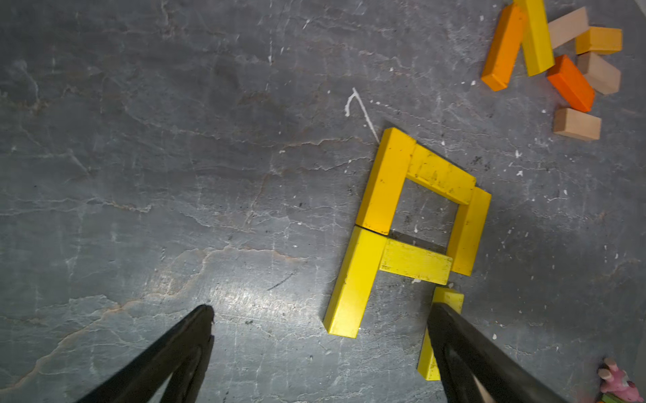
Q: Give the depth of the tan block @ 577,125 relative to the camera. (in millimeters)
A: 310 millimeters
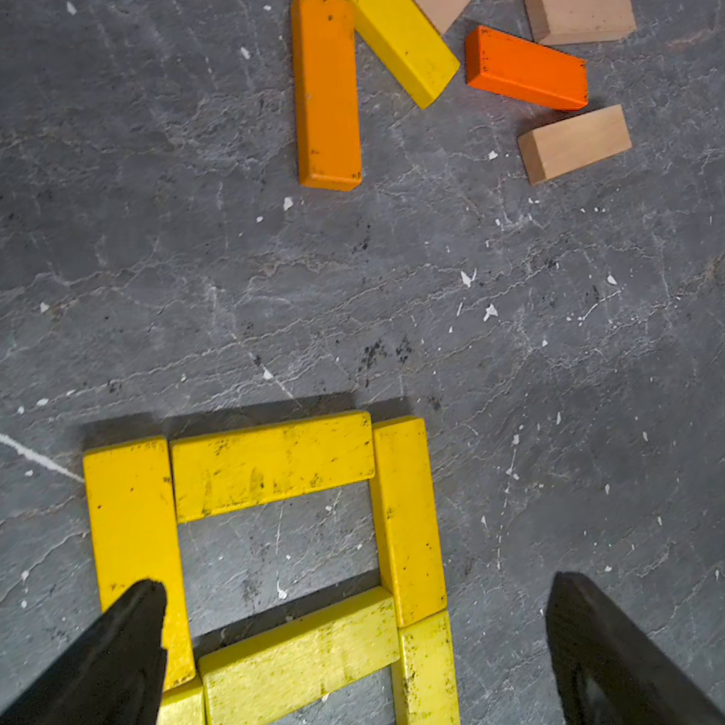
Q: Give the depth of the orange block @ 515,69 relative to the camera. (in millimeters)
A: 303 millimeters
